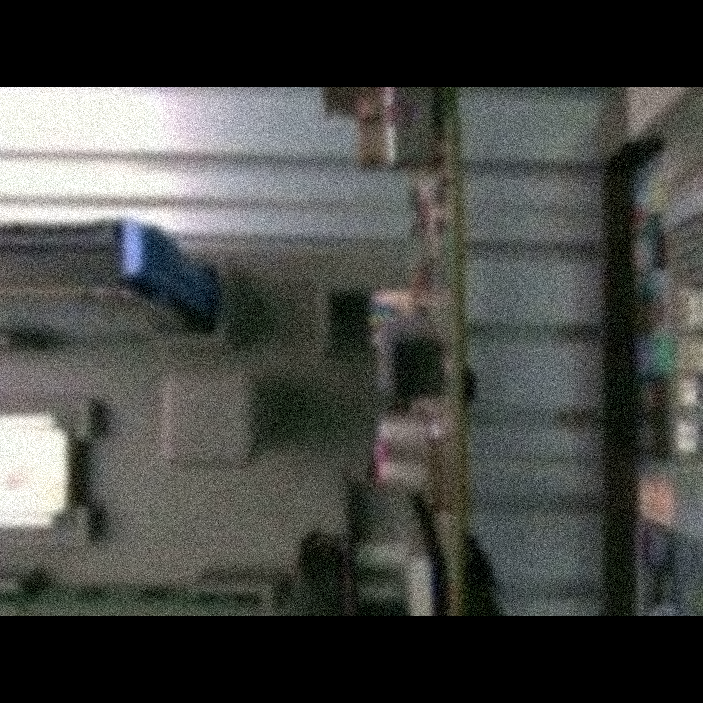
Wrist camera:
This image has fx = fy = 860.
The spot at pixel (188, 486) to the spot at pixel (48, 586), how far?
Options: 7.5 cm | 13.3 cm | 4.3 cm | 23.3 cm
7.5 cm
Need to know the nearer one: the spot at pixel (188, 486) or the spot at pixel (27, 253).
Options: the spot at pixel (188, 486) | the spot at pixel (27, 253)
the spot at pixel (27, 253)
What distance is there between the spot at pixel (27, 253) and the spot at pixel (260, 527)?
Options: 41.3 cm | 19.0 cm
19.0 cm
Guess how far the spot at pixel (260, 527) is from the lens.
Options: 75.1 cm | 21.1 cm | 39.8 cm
39.8 cm
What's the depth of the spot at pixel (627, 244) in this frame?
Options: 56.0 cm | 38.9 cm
38.9 cm
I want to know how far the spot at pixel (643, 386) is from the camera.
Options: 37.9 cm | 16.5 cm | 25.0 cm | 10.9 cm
37.9 cm
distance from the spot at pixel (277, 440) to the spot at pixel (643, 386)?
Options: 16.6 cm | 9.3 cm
16.6 cm
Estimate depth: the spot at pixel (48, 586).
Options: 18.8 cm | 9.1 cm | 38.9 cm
38.9 cm
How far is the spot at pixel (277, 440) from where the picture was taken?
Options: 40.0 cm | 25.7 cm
40.0 cm
